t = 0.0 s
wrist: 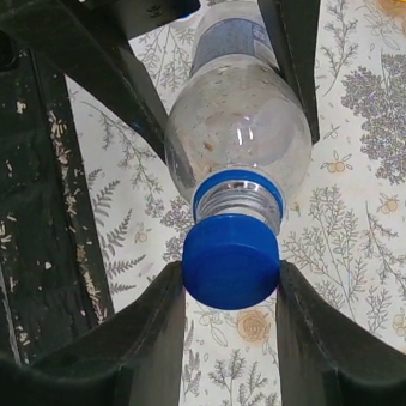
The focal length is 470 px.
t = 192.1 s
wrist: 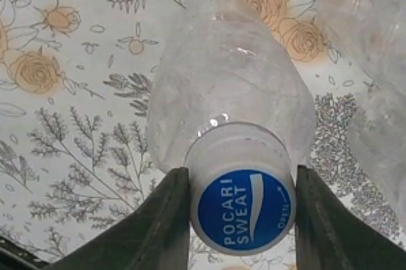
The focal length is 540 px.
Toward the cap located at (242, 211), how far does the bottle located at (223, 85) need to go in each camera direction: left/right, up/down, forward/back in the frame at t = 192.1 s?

7mm right, 34mm down, 51mm back

